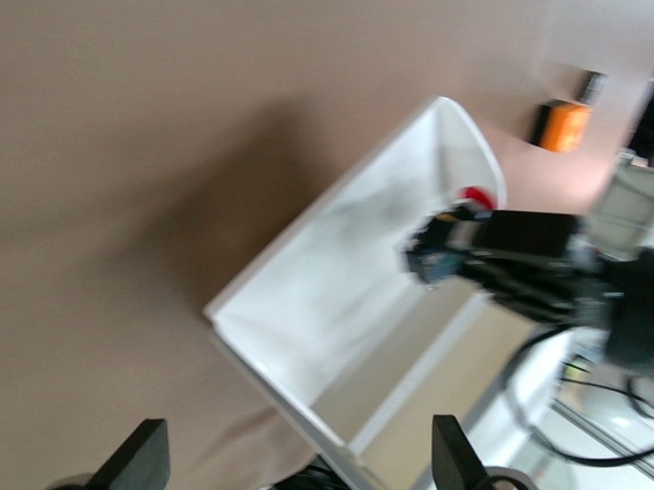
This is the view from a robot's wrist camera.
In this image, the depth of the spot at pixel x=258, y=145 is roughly 45.2 centimetres.
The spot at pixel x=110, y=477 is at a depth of 11.3 centimetres.
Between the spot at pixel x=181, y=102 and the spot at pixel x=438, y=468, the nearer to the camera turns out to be the spot at pixel x=438, y=468.
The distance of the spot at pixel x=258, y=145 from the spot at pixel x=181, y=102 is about 9.3 centimetres.
